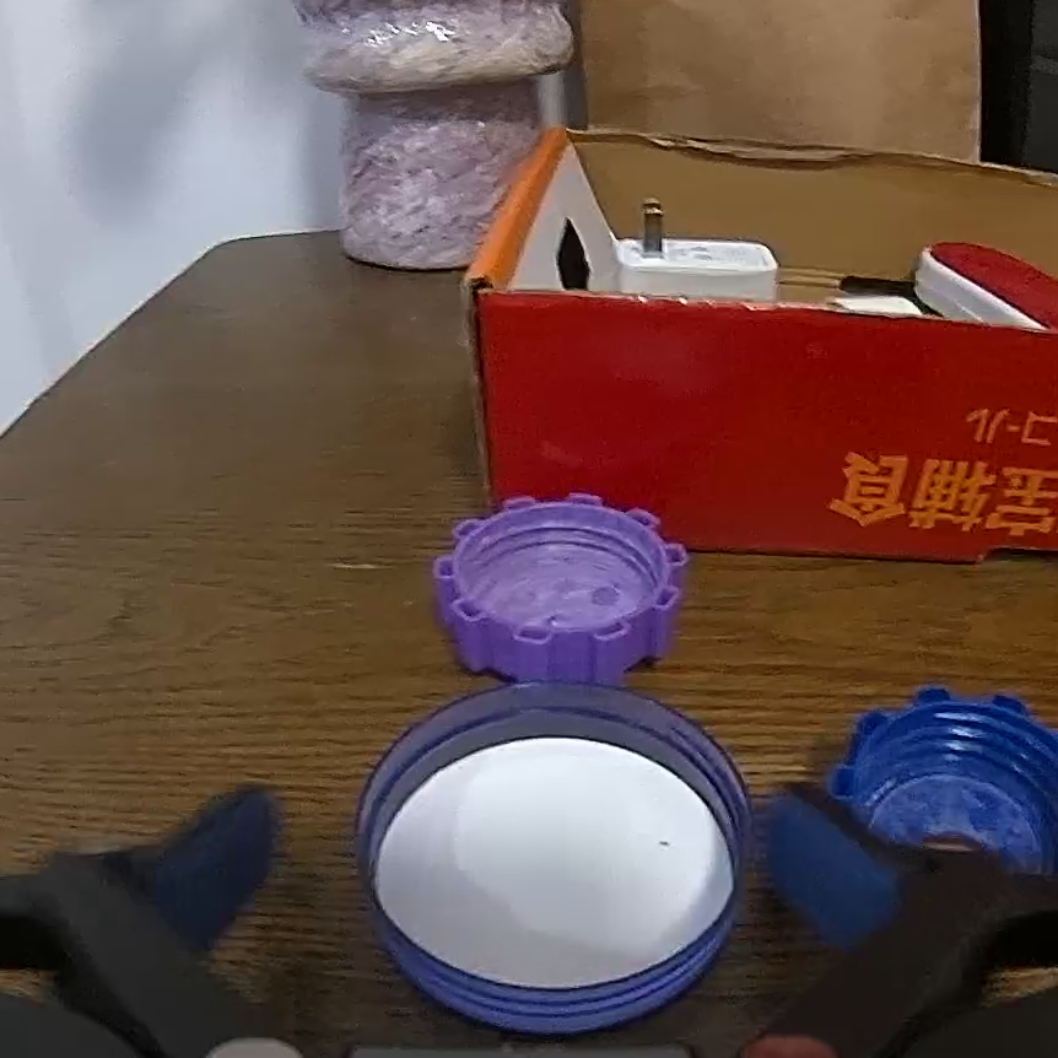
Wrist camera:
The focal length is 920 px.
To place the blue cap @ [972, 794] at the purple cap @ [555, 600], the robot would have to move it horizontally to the left in the image.
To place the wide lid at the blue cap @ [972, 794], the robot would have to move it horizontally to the right in the image.
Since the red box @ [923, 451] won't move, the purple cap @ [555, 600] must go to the right in the image to meet it.
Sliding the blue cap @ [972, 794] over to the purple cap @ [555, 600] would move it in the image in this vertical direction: up.
